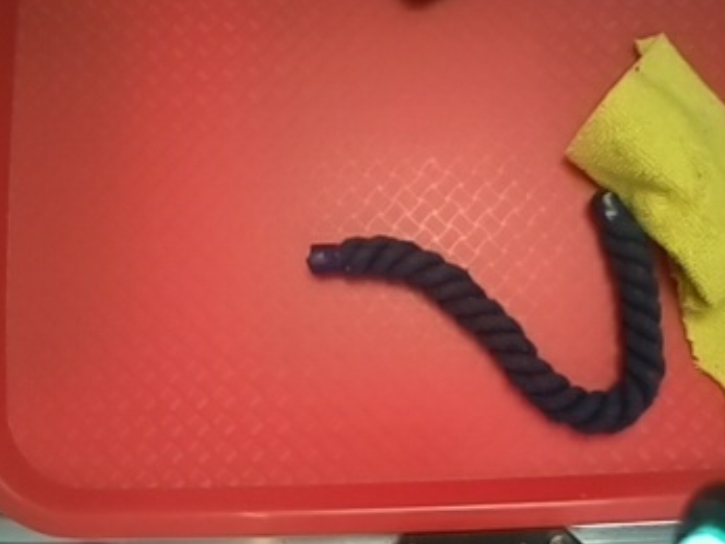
Check if the spot at pixel (632,137) is closer to camera than the spot at pixel (132,252). (Y/N)

Y.

What's the camera depth reading for the yellow cloth seen at (721,208)? (Unit: mm)

~256 millimetres.

checking depth order, the red tray seen at (170,356) or the spot at pixel (705,233) nearer the camera?

The spot at pixel (705,233).

Estimate the distance between the camera and the spot at pixel (251,51). (Unit: mm)

~319 millimetres.

